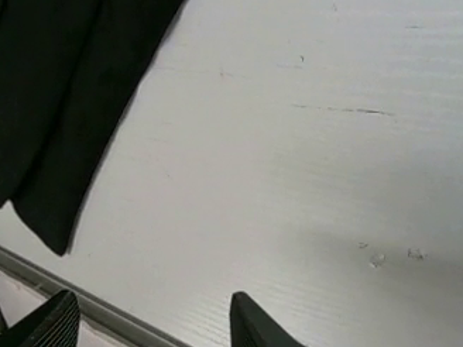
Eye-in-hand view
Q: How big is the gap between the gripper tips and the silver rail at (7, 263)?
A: 14.9 inches
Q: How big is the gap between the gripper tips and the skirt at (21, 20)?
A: 7.6 inches
